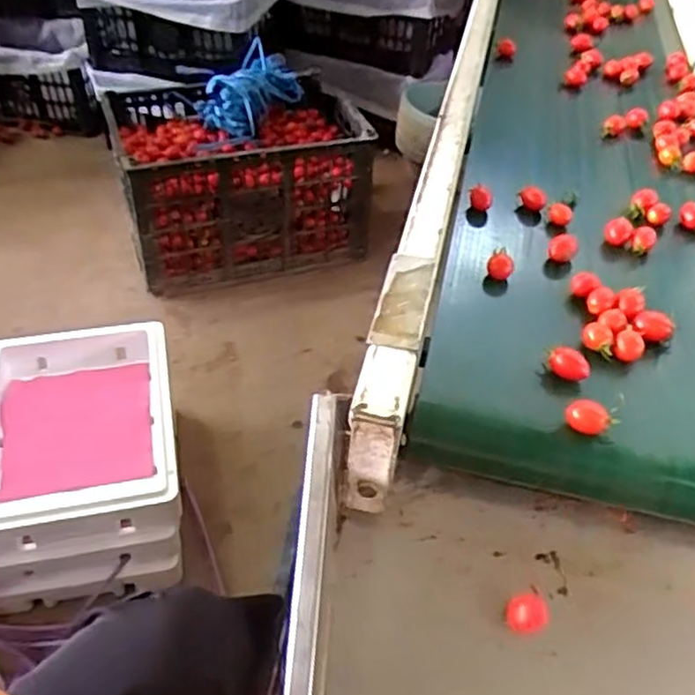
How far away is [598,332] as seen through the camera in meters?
0.565

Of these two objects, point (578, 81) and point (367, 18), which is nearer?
point (578, 81)

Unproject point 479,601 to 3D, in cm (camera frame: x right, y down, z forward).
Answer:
(9.9, 19.1, 51.1)

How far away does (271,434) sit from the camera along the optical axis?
3.704ft

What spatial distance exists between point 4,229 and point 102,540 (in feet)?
3.010

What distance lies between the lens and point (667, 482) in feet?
1.616

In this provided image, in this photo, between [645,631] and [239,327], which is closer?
[645,631]

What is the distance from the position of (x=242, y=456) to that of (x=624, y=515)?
700 mm

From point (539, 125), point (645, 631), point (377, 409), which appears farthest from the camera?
point (539, 125)

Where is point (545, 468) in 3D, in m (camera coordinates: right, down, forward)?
(0.147, 0.090, 0.508)

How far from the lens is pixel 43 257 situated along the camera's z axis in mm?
1460

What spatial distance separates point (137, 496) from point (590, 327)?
578mm

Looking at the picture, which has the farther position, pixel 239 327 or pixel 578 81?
pixel 239 327

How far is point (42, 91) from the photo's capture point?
1711mm

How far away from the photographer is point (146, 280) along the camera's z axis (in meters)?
1.368

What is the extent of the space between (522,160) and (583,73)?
264 millimetres

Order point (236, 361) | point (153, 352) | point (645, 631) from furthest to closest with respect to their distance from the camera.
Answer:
1. point (236, 361)
2. point (153, 352)
3. point (645, 631)

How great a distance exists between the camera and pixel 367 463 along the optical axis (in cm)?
47.1

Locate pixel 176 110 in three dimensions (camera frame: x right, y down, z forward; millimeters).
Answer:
(-367, -508, 1475)

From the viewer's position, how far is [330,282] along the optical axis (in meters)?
1.378

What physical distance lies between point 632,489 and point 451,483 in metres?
0.133

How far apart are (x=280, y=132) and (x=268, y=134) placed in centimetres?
5.2

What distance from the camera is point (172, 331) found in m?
1.318
